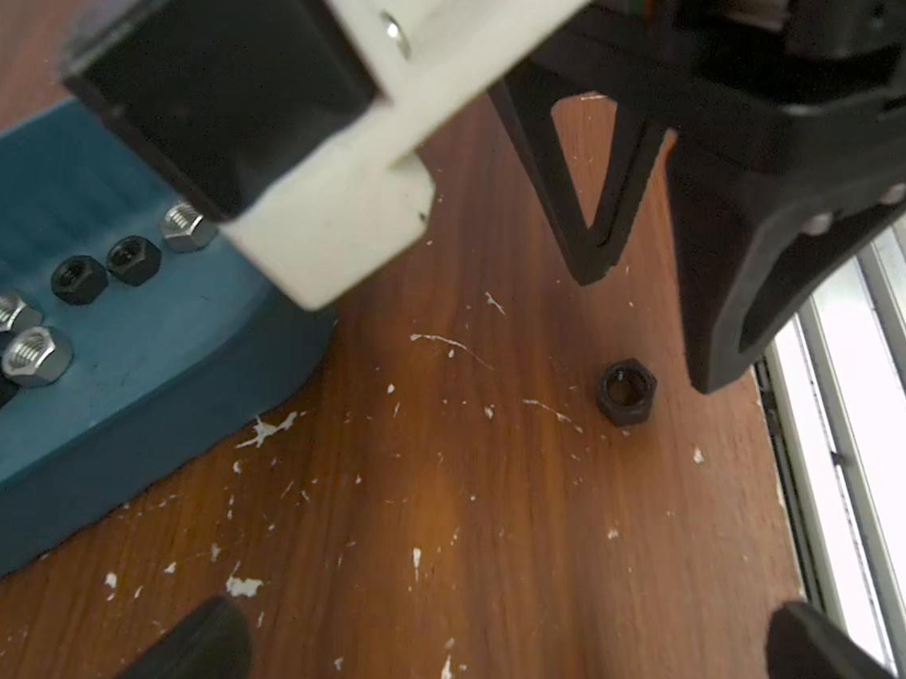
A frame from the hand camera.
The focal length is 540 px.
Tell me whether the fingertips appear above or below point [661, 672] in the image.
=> Above.
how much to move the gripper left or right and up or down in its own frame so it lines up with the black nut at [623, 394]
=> Right: 4.8 centimeters, then down: 3.5 centimeters.
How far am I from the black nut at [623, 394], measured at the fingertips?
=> 12.4 centimeters.
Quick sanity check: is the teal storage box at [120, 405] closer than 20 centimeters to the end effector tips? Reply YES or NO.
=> YES.
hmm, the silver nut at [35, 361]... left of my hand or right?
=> Left.
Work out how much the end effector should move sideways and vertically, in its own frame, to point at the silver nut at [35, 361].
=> Left: 21.2 centimeters, then down: 4.5 centimeters.
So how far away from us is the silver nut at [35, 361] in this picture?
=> 24.7 centimeters.
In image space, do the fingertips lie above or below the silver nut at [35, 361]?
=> Below.
